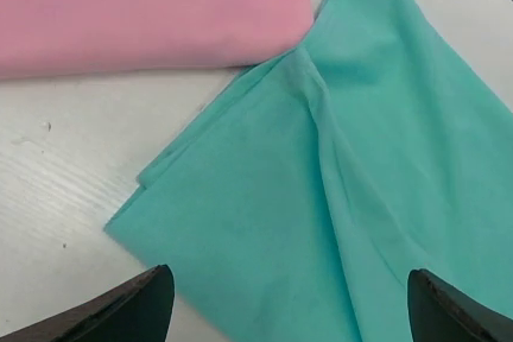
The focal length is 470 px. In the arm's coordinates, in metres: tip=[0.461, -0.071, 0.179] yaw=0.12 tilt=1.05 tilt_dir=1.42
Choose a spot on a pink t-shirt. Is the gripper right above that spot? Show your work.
Pink t-shirt: at (39, 4)
Where the gripper would land: (195, 273)
Error right in the picture: about -0.094 m
Error up in the picture: about 0.141 m
Picture right, in the arm's axes = (cos(yaw), sin(yaw)) = (cos(0.12), sin(0.12)) = (0.993, 0.120)
Picture up, in the arm's axes = (-sin(yaw), cos(yaw)) = (-0.120, 0.993)
Move = error right * picture right + error up * picture up = -0.094 * (0.993, 0.120) + 0.141 * (-0.120, 0.993) = (-0.110, 0.129) m
Target = tip + move = (0.461, -0.071) + (-0.110, 0.129) = (0.351, 0.058) m
Length of the move = sqrt((-0.110)^2 + 0.129^2) = 0.170 m
Lined up (within 0.02 m)? 0.170 >= 0.02, so no
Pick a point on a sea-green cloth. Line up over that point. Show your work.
Sea-green cloth: at (359, 163)
Where the gripper would land: (195, 273)
Error right in the picture: about 0.105 m
Error up in the picture: about 0.077 m
Picture right, in the arm's axes = (cos(yaw), sin(yaw)) = (cos(0.12), sin(0.12)) = (0.993, 0.120)
Picture up, in the arm's axes = (-sin(yaw), cos(yaw)) = (-0.120, 0.993)
Move = error right * picture right + error up * picture up = 0.105 * (0.993, 0.120) + 0.077 * (-0.120, 0.993) = (0.095, 0.089) m
Target = tip + move = (0.461, -0.071) + (0.095, 0.089) = (0.556, 0.018) m
Length of the move = sqrt(0.095^2 + 0.089^2) = 0.130 m
Lined up to begin with (within 0.02 m)? 0.130 >= 0.02, so no
